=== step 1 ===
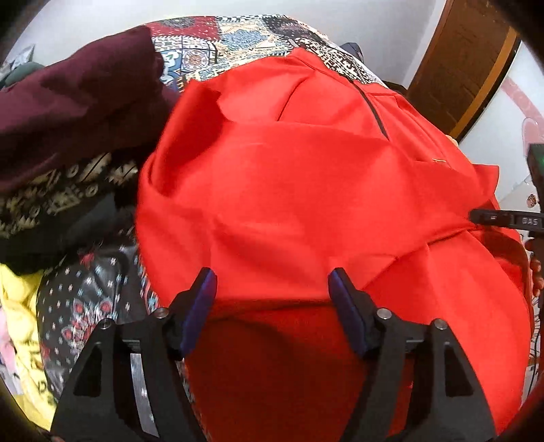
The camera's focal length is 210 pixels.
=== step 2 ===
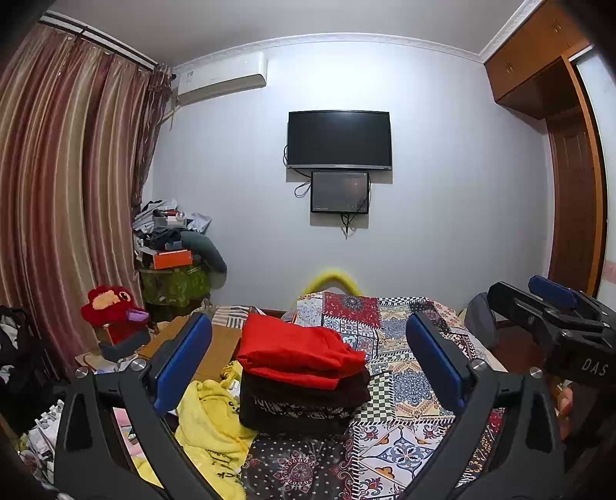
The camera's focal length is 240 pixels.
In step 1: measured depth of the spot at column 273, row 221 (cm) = 13.6
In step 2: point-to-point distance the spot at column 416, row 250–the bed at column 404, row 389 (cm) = 127.7
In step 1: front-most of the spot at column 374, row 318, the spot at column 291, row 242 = spot at column 374, row 318
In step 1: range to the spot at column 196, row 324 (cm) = 7.7
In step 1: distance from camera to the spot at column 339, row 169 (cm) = 17.0
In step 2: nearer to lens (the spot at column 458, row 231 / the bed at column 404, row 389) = bed at column 404, row 389
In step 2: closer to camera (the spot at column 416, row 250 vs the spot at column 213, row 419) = spot at column 213, row 419
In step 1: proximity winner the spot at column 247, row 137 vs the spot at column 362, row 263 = spot at column 362, row 263
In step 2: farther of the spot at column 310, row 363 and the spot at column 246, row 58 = spot at column 246, row 58
